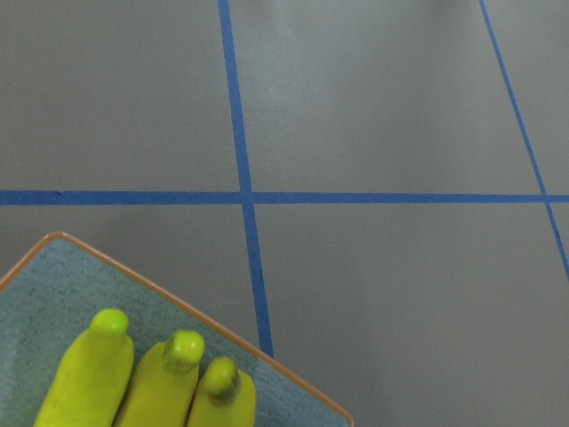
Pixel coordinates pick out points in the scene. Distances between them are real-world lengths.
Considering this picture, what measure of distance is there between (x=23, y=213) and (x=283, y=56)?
26.1 centimetres

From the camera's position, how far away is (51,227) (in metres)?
0.270

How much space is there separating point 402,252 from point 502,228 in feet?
0.509

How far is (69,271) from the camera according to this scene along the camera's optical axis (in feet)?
0.703

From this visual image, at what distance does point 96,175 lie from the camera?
292 millimetres

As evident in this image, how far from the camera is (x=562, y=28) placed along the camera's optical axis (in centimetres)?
67.8

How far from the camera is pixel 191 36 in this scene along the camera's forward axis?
35.8cm

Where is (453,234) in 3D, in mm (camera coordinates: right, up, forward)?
(177, -20, 430)

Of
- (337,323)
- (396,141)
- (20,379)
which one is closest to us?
(20,379)

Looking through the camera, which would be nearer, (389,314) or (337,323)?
(337,323)

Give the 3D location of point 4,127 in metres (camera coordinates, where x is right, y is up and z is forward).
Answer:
(-0.188, 0.059, 0.275)

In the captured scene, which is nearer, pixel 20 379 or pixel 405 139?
pixel 20 379

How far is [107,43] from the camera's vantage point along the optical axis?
0.323m

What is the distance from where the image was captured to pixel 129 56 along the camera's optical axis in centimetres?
32.8

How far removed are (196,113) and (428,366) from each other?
0.299 meters

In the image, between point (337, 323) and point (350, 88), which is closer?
point (337, 323)

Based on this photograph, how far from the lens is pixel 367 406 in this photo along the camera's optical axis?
333mm

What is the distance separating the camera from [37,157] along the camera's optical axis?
0.278 metres

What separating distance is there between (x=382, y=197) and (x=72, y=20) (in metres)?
0.303

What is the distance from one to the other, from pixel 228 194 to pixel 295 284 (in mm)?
91

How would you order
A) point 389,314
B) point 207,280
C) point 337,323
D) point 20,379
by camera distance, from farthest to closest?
point 389,314 → point 337,323 → point 207,280 → point 20,379

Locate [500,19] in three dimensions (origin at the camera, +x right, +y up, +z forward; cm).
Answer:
(31.5, 28.5, 59.7)
